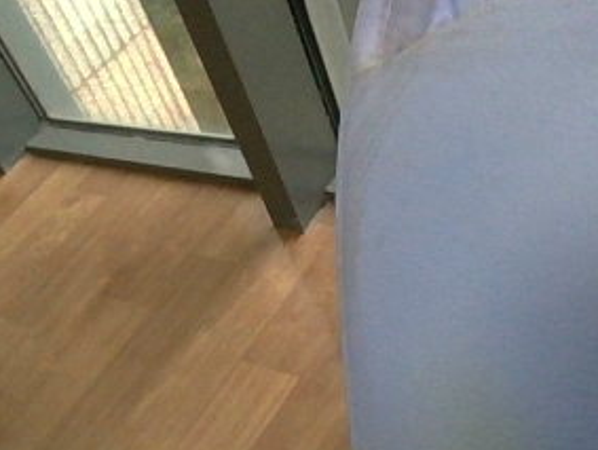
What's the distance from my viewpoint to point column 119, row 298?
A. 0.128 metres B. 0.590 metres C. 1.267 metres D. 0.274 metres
C. 1.267 metres

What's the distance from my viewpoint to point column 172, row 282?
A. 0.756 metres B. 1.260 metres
B. 1.260 metres

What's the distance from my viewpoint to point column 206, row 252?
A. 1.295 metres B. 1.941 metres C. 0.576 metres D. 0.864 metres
A. 1.295 metres

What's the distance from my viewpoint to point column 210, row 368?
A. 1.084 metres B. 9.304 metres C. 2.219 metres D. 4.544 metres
A. 1.084 metres

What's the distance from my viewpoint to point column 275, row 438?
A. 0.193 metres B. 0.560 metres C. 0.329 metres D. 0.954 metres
D. 0.954 metres

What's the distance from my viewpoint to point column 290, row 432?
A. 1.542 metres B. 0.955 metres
B. 0.955 metres

